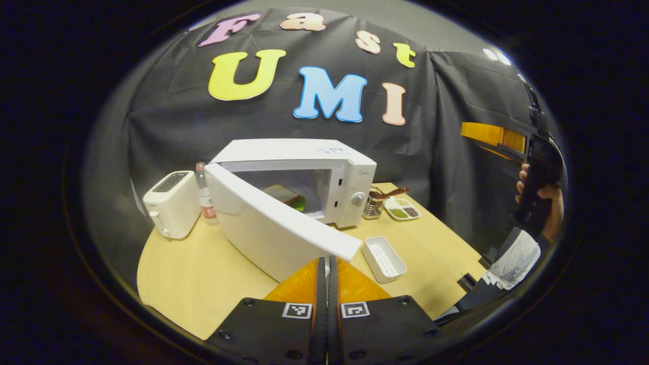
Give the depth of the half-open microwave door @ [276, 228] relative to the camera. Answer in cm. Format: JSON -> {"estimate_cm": 17.6}
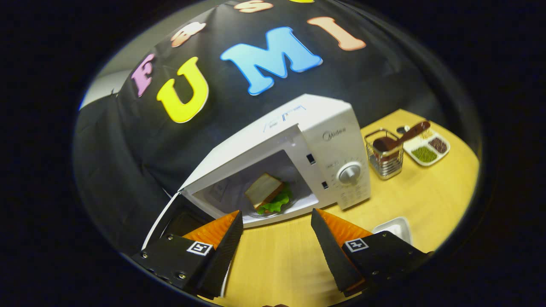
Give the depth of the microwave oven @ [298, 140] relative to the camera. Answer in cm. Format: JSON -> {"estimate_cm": 19.1}
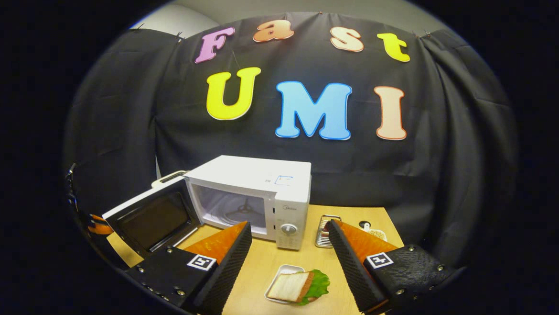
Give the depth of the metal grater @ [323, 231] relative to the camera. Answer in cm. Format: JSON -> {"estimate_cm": 42.5}
